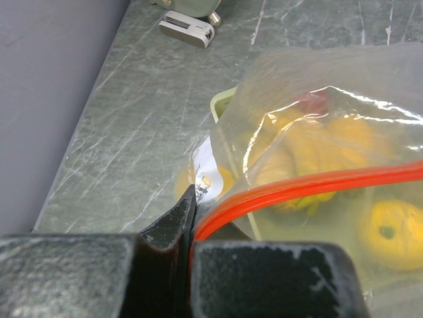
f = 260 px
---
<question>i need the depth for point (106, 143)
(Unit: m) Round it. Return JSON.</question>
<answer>{"estimate_m": 0.46}</answer>
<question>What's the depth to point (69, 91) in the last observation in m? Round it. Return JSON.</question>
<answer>{"estimate_m": 0.48}</answer>
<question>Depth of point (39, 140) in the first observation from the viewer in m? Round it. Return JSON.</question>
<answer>{"estimate_m": 0.44}</answer>
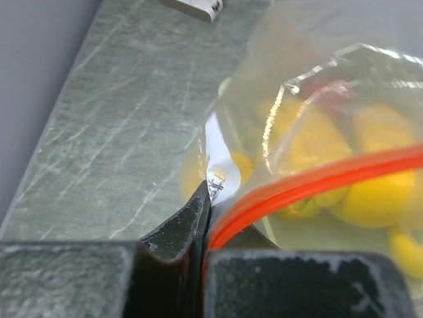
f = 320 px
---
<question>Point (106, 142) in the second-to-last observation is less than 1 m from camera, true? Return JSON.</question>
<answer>{"estimate": true}</answer>
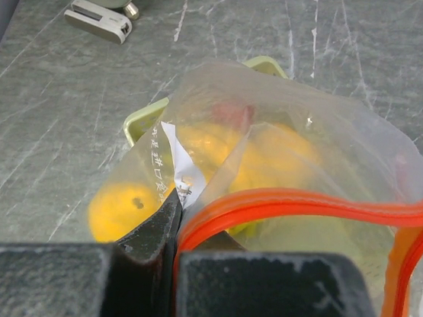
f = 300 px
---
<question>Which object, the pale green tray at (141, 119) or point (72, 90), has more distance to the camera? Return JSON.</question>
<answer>{"estimate": "point (72, 90)"}</answer>
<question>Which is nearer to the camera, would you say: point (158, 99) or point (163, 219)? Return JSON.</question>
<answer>{"estimate": "point (163, 219)"}</answer>
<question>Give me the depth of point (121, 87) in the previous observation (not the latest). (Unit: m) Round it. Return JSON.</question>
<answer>{"estimate_m": 0.49}</answer>
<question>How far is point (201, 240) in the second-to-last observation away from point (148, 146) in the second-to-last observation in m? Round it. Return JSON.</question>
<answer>{"estimate_m": 0.38}</answer>
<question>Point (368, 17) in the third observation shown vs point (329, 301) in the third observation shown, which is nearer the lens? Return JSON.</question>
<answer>{"estimate": "point (329, 301) in the third observation shown"}</answer>
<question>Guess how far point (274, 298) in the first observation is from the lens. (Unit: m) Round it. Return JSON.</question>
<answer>{"estimate_m": 0.03}</answer>
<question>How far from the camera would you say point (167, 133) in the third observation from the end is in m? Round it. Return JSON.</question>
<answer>{"estimate_m": 0.44}</answer>
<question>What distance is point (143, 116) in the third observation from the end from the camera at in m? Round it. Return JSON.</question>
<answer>{"estimate_m": 0.46}</answer>
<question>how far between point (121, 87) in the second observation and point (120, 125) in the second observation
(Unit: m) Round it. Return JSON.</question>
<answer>{"estimate_m": 0.06}</answer>
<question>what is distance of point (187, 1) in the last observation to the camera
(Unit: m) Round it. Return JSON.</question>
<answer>{"estimate_m": 0.51}</answer>
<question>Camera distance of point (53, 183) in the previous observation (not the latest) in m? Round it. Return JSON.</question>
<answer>{"estimate_m": 0.46}</answer>
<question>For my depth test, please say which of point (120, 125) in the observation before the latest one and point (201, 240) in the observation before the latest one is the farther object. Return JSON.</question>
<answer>{"estimate": "point (120, 125) in the observation before the latest one"}</answer>
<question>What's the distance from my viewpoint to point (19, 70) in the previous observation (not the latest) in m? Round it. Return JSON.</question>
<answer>{"estimate_m": 0.45}</answer>
